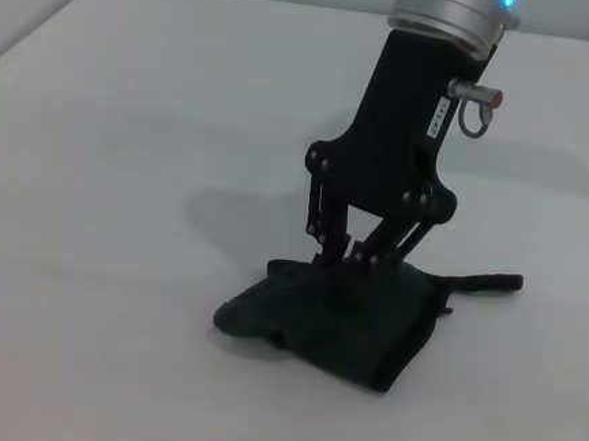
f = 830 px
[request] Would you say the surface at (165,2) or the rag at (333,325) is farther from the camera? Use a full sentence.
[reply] Of the surface at (165,2) and the rag at (333,325), the more distant from the viewpoint is the surface at (165,2).
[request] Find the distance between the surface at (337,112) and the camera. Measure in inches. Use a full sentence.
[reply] The surface at (337,112) is at a depth of 27.2 in.
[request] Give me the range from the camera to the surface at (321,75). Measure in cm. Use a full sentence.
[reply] The surface at (321,75) appears at a camera distance of 74.8 cm.
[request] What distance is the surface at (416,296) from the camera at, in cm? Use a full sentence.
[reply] Seen from the camera, the surface at (416,296) lies at a depth of 47.1 cm.
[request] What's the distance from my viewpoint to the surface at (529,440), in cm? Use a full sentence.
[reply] From the lens, the surface at (529,440) is about 41.9 cm away.
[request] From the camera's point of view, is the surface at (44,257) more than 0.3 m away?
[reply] Yes.
